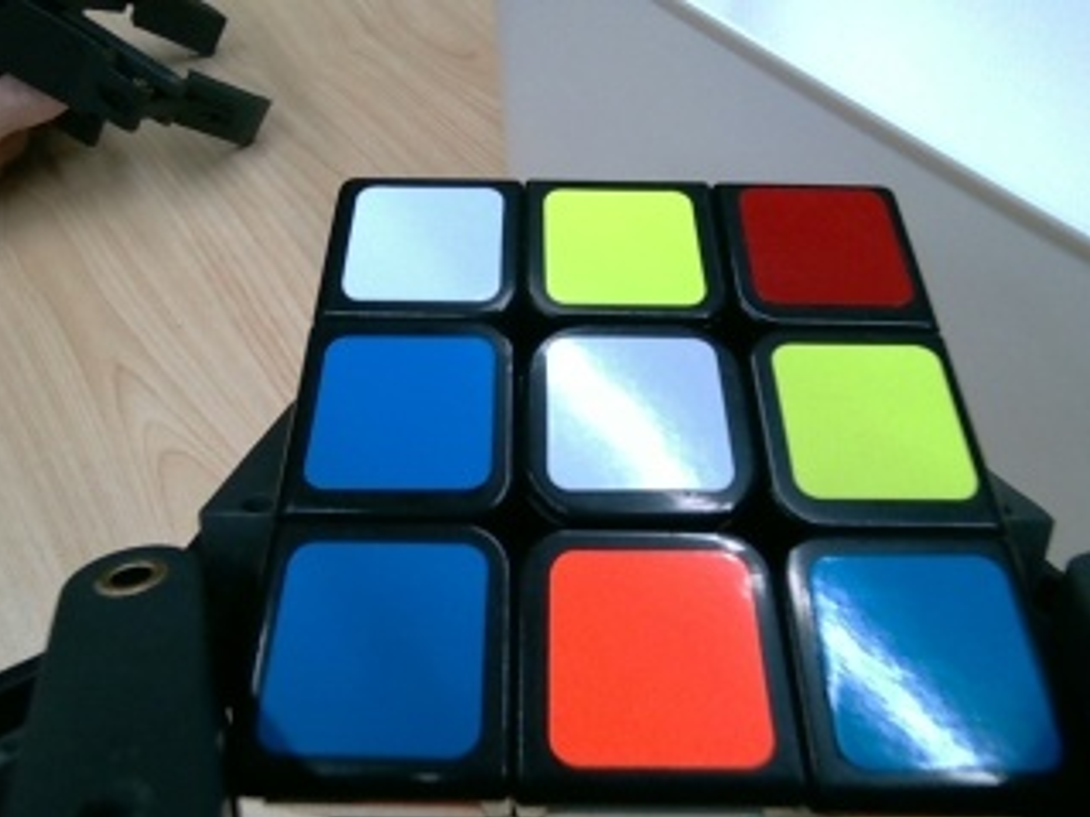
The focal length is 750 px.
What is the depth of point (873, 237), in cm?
6.7
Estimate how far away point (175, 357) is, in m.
0.290
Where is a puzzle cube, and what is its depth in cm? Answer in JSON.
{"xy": [637, 490], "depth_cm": 5.4}
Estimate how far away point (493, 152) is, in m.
0.348
